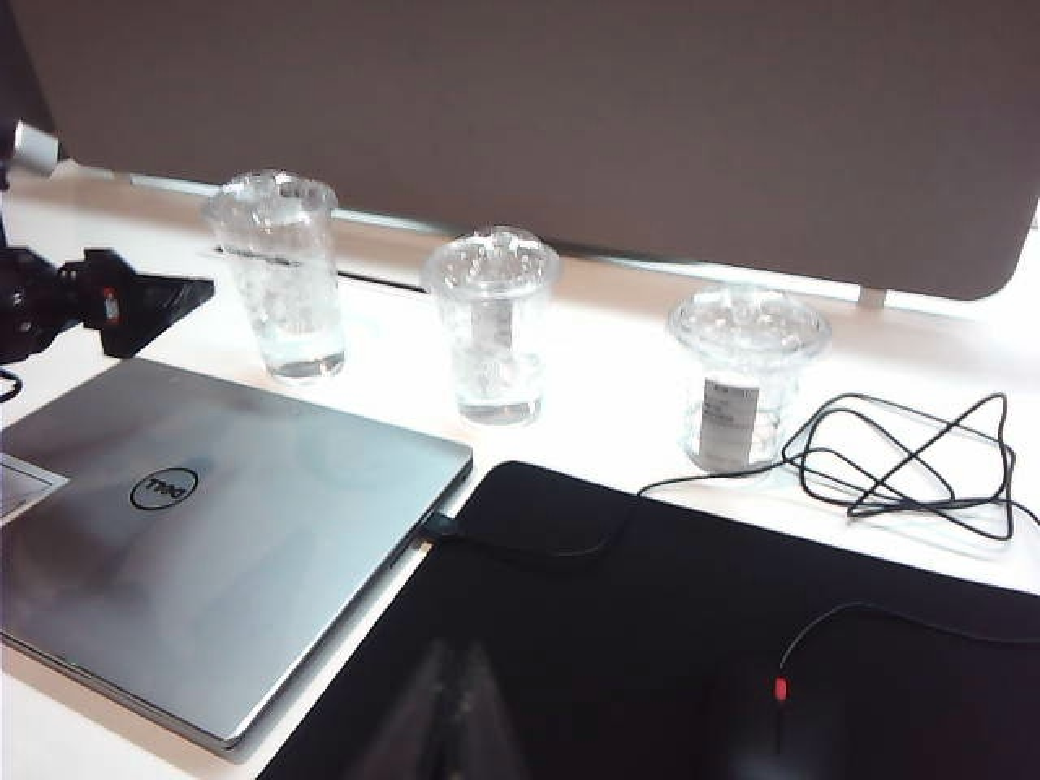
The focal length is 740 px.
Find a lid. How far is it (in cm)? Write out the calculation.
Location: (499, 260)
Edges: (425, 265), (558, 259)
Apparent span = sqrt((558 - 425)^2 + (265 - 259)^2) = 133 px
True span: about 9.1 cm
Depth = focal length * true span / apparent span = 740 * 9.1 / 133 = 50.6 cm
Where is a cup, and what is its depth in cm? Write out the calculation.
Location: (268, 218)
Edges: (255, 172), (337, 370)
Apparent span = sqrt((337 - 255)^2 + (370 - 172)^2) = 214 px
True span: about 16.7 cm
Depth = focal length * true span / apparent span = 740 * 16.7 / 214 = 57.7 cm
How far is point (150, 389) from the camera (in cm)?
57.0
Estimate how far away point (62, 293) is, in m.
0.387
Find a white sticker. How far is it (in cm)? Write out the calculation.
Location: (727, 413)
Edges: (702, 423), (752, 428)
Apparent span = sqrt((752 - 702)^2 + (428 - 423)^2) = 50 px
True span: about 3.0 cm
Depth = focal length * true span / apparent span = 740 * 3.0 / 50 = 44.4 cm
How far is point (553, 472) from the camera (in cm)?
49.6
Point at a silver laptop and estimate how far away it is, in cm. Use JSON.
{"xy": [218, 515], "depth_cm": 44.8}
